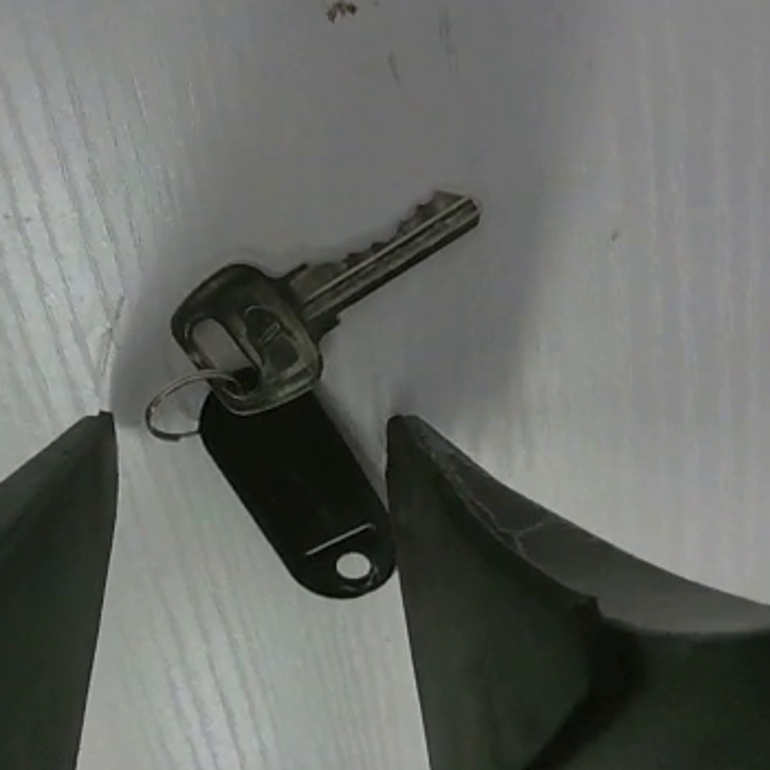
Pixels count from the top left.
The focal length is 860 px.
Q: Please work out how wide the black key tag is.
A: 2.2 cm
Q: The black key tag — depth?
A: 15.1 cm
